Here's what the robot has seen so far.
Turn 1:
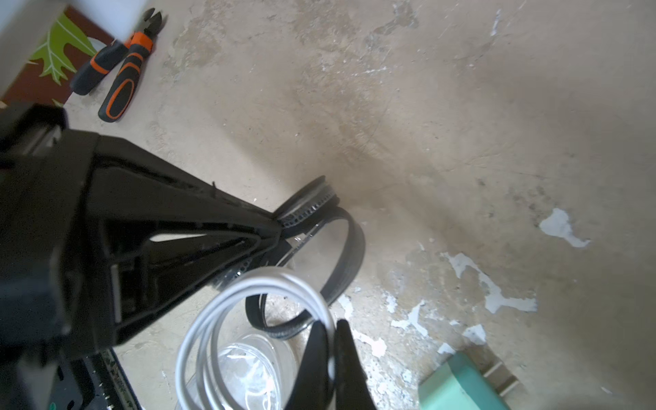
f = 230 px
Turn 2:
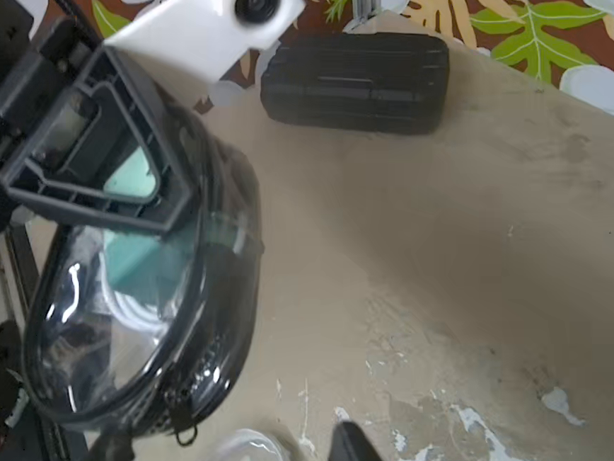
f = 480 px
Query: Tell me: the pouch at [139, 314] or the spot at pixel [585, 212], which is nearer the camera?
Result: the pouch at [139, 314]
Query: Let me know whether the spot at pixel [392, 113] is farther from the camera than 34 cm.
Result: yes
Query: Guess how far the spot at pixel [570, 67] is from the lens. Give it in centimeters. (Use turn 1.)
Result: approx. 18.8 cm
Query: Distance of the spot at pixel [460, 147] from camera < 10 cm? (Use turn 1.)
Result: no
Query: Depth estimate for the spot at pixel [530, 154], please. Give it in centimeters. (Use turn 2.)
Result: approx. 62.6 cm
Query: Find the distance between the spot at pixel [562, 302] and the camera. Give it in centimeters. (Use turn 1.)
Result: approx. 16.4 cm
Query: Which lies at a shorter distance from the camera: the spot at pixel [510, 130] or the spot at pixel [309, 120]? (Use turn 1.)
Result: the spot at pixel [510, 130]
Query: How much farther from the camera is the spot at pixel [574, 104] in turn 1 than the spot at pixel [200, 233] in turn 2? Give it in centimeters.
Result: 5.0 cm
